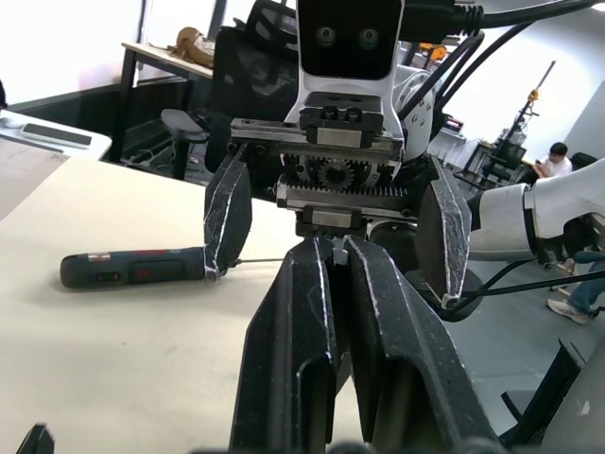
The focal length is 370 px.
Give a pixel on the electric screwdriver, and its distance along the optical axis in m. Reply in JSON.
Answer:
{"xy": [132, 268], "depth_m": 0.385}

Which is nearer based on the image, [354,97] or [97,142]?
[354,97]

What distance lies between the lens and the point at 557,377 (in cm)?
54.1

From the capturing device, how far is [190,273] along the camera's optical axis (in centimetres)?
42.2

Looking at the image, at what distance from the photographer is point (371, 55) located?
0.491 feet

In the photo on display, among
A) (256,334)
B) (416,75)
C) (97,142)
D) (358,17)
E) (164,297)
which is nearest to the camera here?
(256,334)

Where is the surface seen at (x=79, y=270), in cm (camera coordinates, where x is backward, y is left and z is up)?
(-36.0, 21.4, -4.5)

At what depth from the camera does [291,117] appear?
0.169m

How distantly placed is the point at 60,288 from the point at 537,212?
429mm

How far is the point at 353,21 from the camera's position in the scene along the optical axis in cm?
13.9

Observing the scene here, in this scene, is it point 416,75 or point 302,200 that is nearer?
point 302,200

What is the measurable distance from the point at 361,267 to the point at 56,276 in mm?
392

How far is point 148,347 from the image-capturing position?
1.094ft

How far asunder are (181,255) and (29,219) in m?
0.186

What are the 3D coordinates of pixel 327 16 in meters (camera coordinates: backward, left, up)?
(-0.140, -0.010, 0.078)

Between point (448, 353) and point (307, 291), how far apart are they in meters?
0.026

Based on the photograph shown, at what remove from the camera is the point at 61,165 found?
1.862 feet

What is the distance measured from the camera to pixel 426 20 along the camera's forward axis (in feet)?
0.478
